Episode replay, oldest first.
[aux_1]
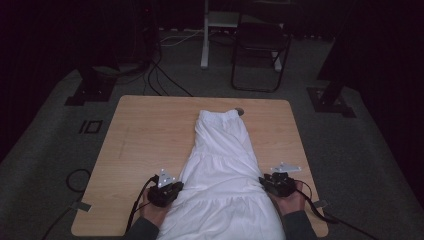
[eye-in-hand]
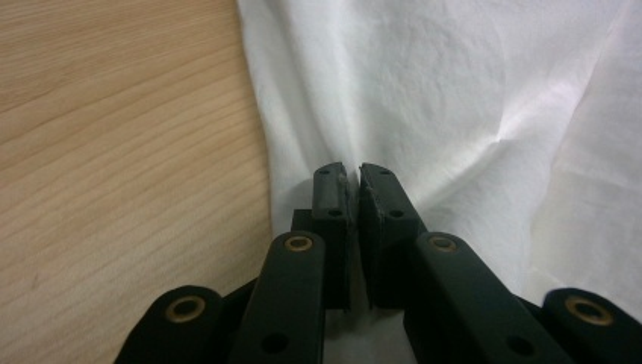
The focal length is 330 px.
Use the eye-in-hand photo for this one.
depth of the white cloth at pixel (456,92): 14 cm
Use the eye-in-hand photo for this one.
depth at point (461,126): 13 cm
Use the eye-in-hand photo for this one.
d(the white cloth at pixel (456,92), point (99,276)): 15 cm
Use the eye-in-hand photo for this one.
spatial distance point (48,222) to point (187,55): 8 cm
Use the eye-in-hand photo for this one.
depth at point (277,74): 13 cm
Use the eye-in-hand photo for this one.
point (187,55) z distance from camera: 15 cm
